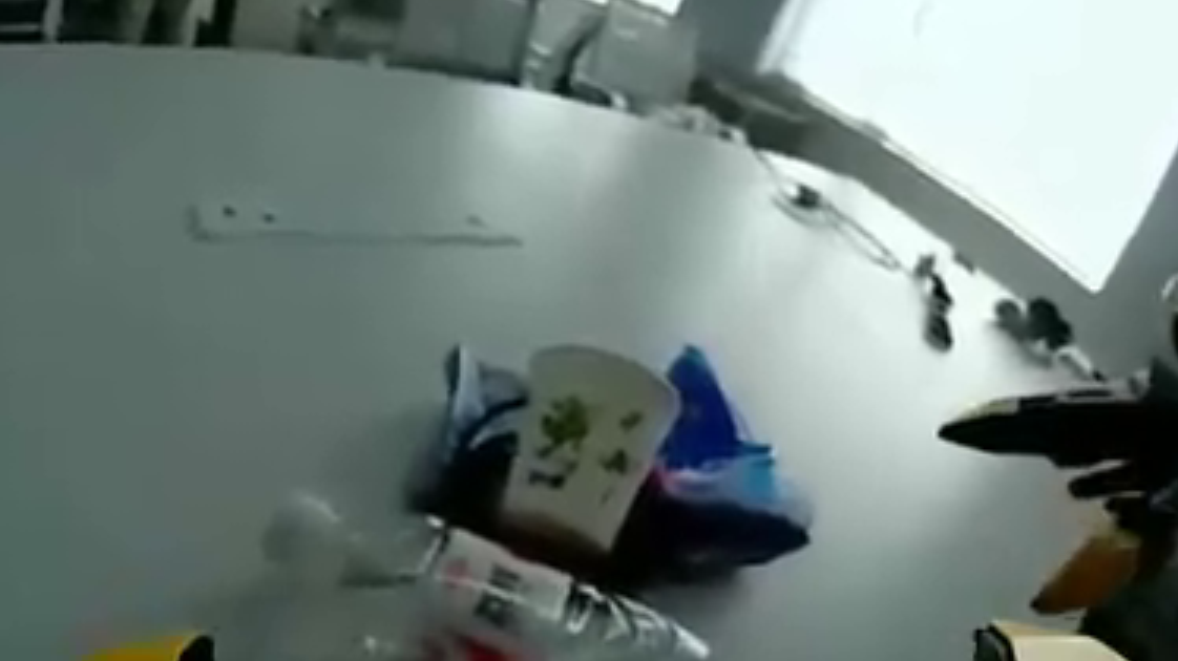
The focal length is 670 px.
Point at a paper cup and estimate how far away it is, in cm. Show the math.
Location: (606, 410)
Edge pixels: (563, 539), (613, 354)
Apparent span = √((613 - 563)² + (539 - 354)²) = 192 px
Physical span ≈ 8.6 cm
Depth = focal length · physical span / apparent span = 670 · 8.6 / 192 = 30.0 cm
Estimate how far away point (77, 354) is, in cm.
29.4
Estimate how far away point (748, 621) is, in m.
0.329
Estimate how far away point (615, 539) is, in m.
0.313
